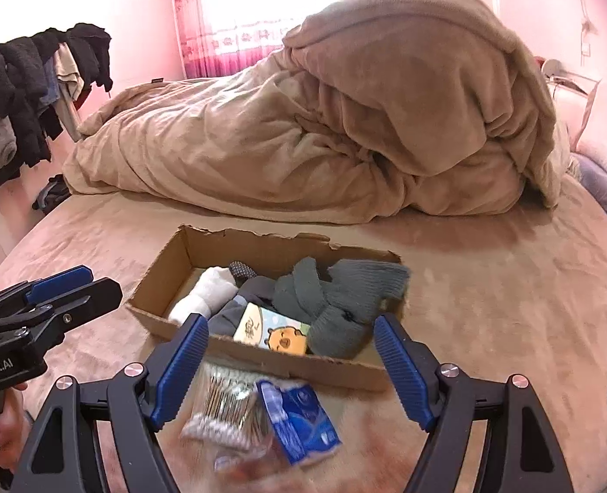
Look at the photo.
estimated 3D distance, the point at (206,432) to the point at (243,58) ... 2.877 meters
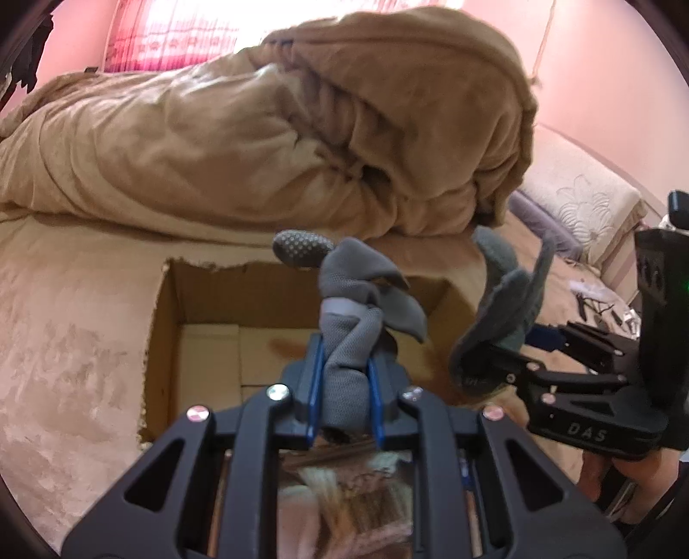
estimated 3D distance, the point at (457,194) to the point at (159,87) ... 0.534 meters
